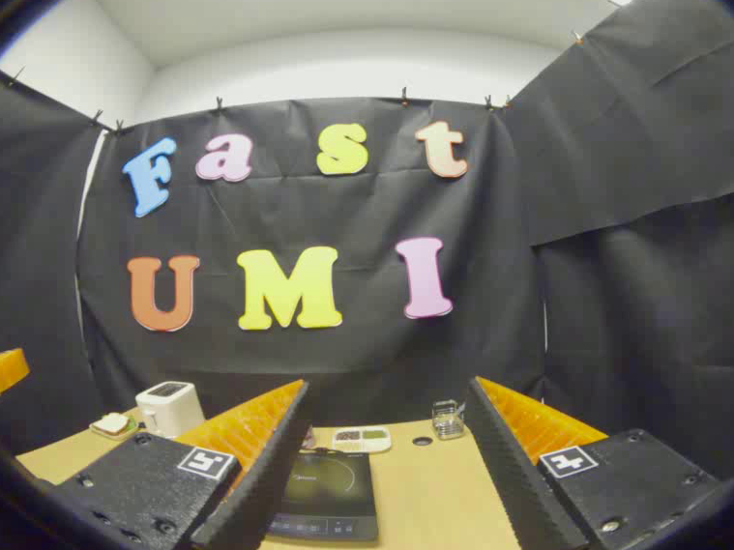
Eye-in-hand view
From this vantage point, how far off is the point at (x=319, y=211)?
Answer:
I'd estimate 113.0 centimeters.
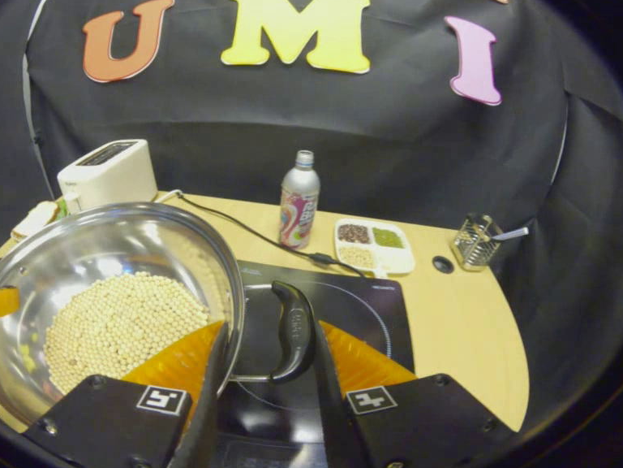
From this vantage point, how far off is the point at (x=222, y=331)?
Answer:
I'd estimate 12.8 centimeters.
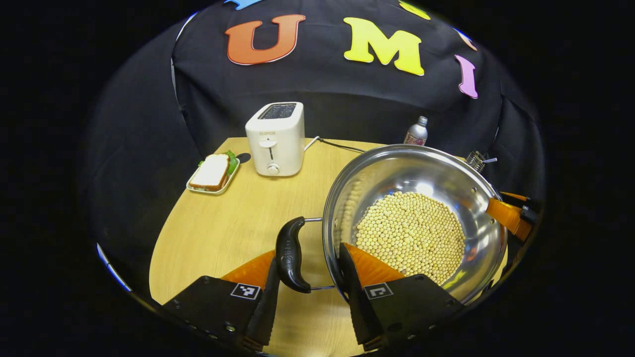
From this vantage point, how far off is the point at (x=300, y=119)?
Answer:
I'd estimate 36.7 centimeters.
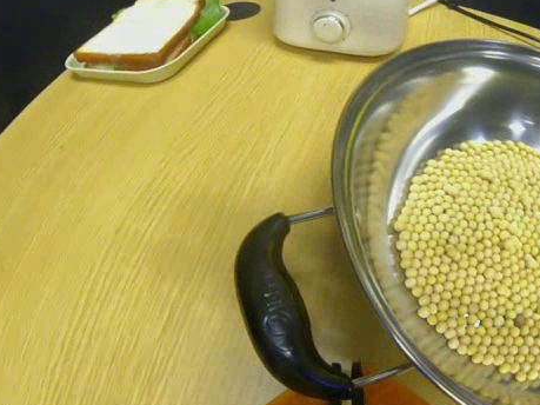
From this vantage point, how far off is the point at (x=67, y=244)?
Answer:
I'd estimate 21.7 centimeters.
